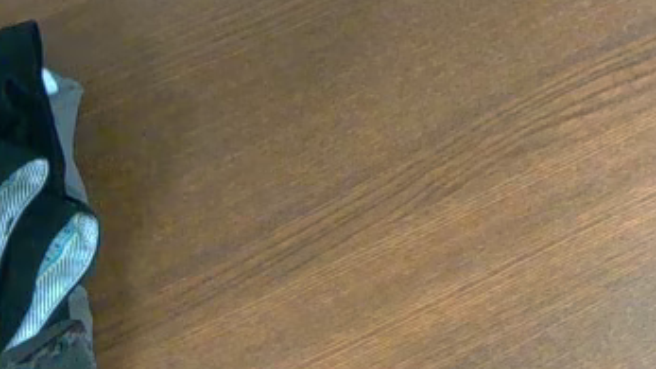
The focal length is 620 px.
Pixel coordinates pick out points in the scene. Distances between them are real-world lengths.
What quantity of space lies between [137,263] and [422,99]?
23.5cm

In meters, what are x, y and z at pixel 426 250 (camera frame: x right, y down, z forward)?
(0.069, 0.045, 0.423)

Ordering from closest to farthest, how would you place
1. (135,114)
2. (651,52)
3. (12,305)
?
(12,305), (651,52), (135,114)

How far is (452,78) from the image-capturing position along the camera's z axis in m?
0.45

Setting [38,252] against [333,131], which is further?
[333,131]

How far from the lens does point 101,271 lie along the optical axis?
0.46 metres

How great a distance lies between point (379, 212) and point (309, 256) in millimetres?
57

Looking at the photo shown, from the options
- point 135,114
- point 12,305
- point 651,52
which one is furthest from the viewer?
point 135,114

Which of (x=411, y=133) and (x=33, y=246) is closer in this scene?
(x=33, y=246)

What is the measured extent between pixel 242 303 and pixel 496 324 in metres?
0.17

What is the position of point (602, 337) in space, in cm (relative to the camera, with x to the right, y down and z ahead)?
(17.9, 10.0, 39.1)

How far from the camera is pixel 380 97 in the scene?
1.482ft

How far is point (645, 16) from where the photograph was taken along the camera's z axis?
0.43 m

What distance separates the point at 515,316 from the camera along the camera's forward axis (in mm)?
404

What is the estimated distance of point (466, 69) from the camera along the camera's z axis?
1.460 feet

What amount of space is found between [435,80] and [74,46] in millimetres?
288

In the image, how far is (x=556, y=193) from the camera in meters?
0.41

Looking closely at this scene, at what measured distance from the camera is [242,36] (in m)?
0.48

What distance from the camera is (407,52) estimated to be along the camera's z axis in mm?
456

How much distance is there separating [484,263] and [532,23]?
7.24 inches

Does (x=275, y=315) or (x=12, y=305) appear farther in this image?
(x=275, y=315)

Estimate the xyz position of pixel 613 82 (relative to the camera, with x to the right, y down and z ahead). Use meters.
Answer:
(0.209, -0.074, 0.424)

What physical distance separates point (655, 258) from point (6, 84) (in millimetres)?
440
